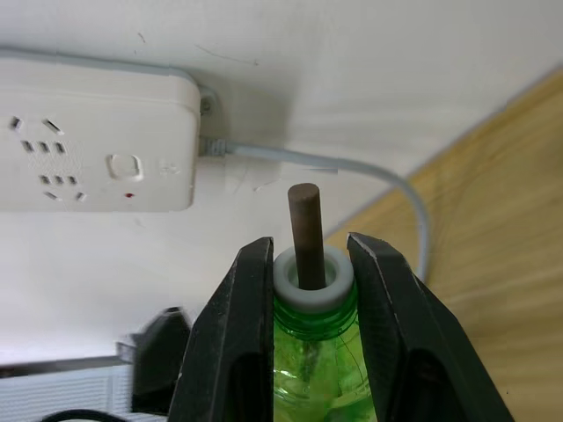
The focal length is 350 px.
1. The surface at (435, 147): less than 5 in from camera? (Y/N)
N.
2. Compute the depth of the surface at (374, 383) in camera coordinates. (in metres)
Around 0.078 m.
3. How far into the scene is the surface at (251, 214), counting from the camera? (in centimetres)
Around 30.7 cm.
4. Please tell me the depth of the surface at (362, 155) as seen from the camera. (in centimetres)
Around 24.8 cm.
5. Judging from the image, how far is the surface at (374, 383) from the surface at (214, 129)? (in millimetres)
Around 165 mm.
